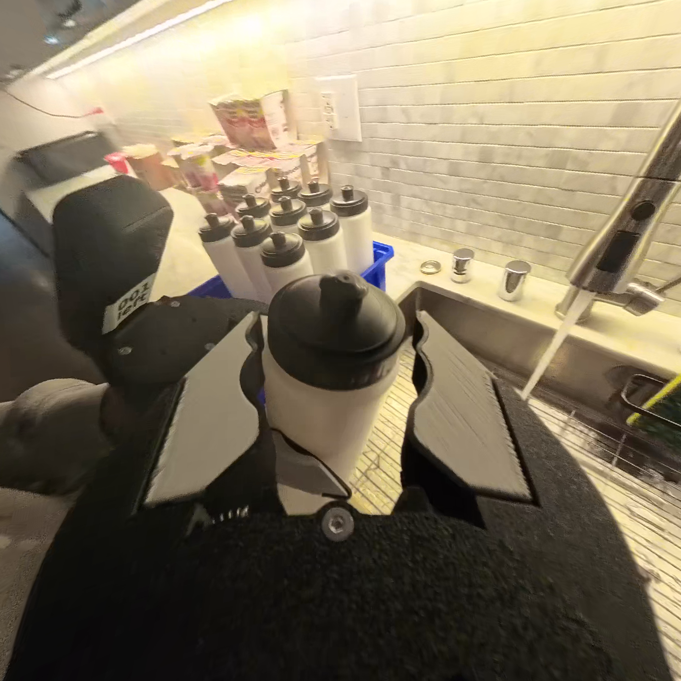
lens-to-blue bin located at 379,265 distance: 52.9 centimetres
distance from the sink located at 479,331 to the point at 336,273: 57.5 centimetres
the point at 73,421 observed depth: 21.5 centimetres
